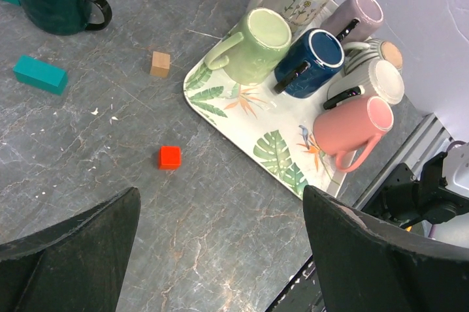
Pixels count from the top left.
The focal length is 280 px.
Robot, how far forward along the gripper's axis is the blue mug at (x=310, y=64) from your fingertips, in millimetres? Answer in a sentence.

The forward offset of the blue mug at (x=310, y=64) from the gripper's fingertips along the approach axis is 303 mm.

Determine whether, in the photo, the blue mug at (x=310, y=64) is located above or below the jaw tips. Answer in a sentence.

In the photo, the blue mug at (x=310, y=64) is above the jaw tips.

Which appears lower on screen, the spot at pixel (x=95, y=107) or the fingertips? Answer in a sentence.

The fingertips are lower in the 2D image.

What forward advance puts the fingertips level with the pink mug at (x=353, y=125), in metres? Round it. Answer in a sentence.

The gripper's remaining advance to be level with the pink mug at (x=353, y=125) is 0.23 m.

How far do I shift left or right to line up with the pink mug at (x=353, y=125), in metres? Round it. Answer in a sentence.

The sideways correction needed to align the end effector with the pink mug at (x=353, y=125) is 0.20 m right.

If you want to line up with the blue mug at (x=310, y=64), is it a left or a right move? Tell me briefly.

The blue mug at (x=310, y=64) lies to the gripper's right.

